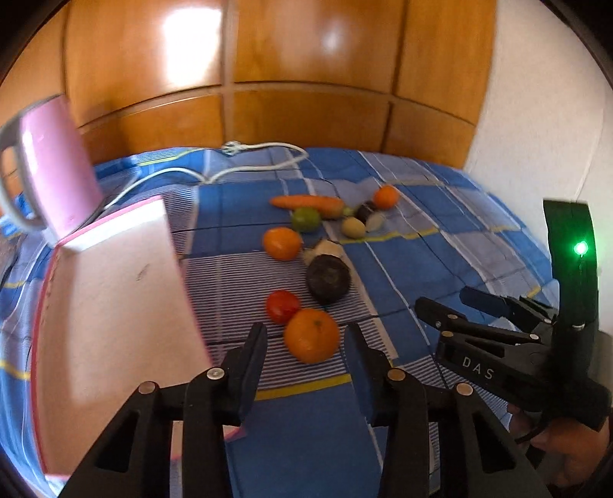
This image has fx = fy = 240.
Input: To tow the blue checked cloth at (448,236) toward the nearer side edge of the picture, do you pull it right?
Output: yes
Input: Suppose the blue checked cloth at (448,236) and a cup placed at the exact middle of the image trade positions. Which way does the blue checked cloth at (448,236) travel, left or right?
Output: left
